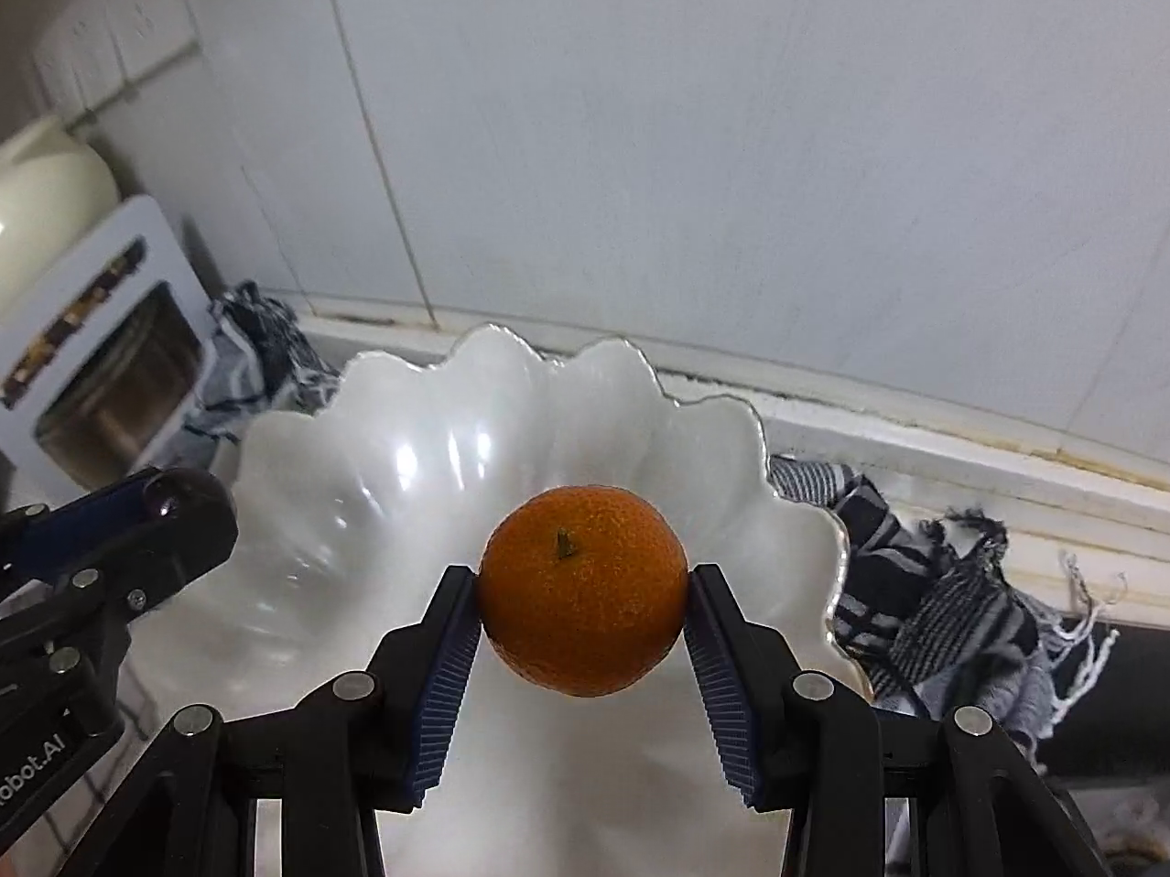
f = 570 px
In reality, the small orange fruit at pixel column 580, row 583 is 1.7 in wide.
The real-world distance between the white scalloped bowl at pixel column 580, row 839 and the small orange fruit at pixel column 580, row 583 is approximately 5.5 in.
